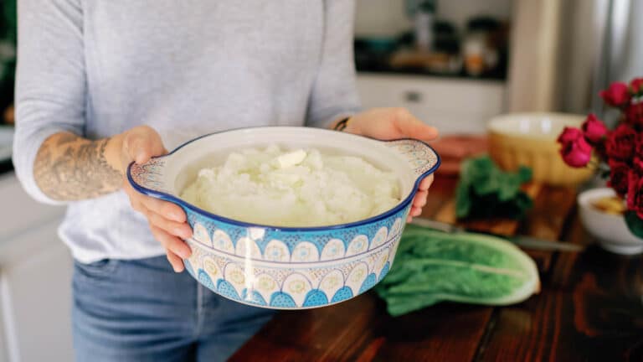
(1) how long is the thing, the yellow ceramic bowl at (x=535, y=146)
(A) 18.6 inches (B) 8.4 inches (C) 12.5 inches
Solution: B
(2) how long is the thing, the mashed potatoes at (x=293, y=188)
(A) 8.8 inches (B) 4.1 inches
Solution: A
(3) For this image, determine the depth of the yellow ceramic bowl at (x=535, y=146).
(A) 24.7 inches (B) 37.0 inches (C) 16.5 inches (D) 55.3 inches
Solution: D
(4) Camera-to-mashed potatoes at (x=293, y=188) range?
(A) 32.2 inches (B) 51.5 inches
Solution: A
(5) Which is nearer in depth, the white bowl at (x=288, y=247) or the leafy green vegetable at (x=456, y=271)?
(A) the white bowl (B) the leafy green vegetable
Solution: A
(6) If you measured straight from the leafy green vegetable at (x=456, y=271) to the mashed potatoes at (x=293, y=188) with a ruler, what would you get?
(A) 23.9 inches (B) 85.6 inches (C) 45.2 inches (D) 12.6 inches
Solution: D
